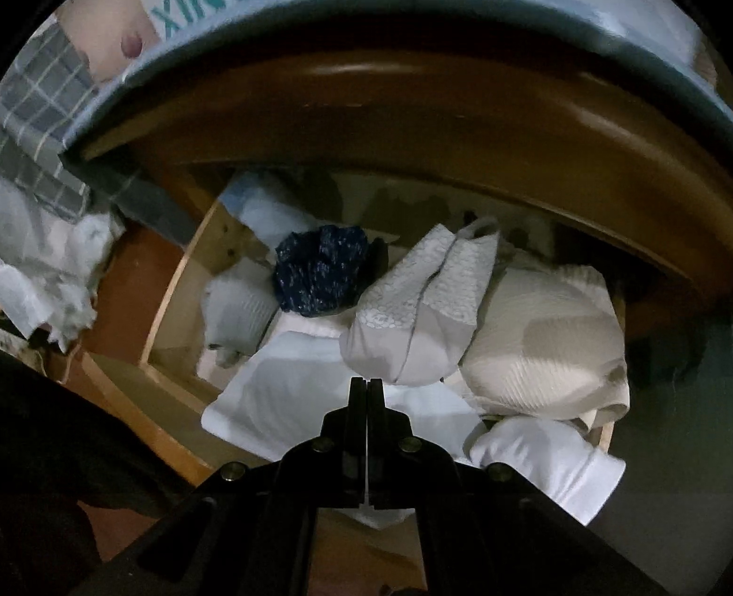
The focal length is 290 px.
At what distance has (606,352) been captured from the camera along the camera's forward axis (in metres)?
0.14

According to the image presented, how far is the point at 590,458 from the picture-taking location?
3.94 inches

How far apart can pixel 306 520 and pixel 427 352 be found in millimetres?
148

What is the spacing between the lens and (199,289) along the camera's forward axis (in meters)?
0.25

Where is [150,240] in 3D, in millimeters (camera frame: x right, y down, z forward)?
(-709, -200, 749)

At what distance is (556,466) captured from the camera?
107mm

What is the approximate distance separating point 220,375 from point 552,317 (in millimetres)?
287

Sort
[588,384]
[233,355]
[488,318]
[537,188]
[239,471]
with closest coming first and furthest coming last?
[239,471] → [537,188] → [588,384] → [488,318] → [233,355]

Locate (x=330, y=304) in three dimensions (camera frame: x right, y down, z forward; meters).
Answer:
(-0.030, 0.005, 0.242)

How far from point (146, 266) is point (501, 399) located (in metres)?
0.97

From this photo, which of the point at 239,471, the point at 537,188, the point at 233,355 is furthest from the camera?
the point at 233,355

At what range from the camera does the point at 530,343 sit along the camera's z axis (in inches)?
6.21

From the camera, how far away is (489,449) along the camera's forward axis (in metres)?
0.13

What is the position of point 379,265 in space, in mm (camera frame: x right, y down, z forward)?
(12, -30, 263)

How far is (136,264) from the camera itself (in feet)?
2.39

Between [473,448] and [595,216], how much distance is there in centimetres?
13.8

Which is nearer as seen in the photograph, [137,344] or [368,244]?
[368,244]

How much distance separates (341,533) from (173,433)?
9.7cm

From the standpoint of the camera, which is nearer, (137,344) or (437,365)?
(437,365)

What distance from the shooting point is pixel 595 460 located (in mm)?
98

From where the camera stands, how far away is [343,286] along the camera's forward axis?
0.24 metres

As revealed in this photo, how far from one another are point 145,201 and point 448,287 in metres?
0.29

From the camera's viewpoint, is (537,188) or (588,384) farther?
(588,384)
